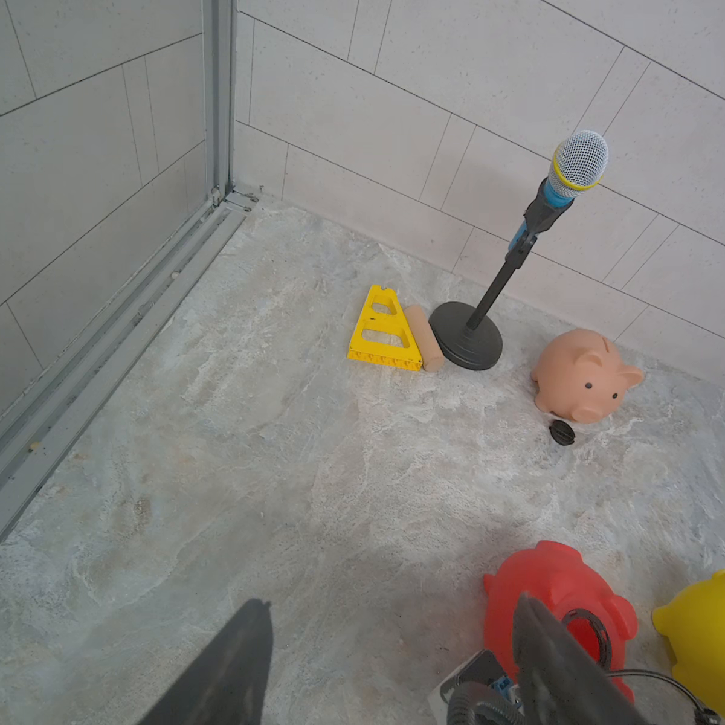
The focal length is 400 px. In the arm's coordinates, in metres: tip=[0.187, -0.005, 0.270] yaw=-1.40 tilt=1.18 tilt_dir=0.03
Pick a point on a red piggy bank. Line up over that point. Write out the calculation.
Red piggy bank: pixel (546, 570)
Spot straight below the gripper: (273, 695)
Offset right in the picture ~ 0.189 m
Offset up in the picture ~ 0.073 m
Picture right, in the arm's axes = (cos(yaw), sin(yaw)) = (cos(-1.40), sin(-1.40)) = (0.170, -0.985)
Picture up, in the arm's axes = (-sin(yaw), cos(yaw)) = (0.985, 0.170)
Move = offset right * picture right + offset up * picture up = 0.189 * (0.170, -0.985) + 0.073 * (0.985, 0.170) = (0.104, -0.174) m
Goal = tip + move = (0.187, -0.005) + (0.104, -0.174) = (0.291, -0.179) m
Length of the move = sqrt(0.104**2 + (-0.174)**2) = 0.203 m
Lined up already (within 0.02 m)? 0.203 >= 0.02, so no
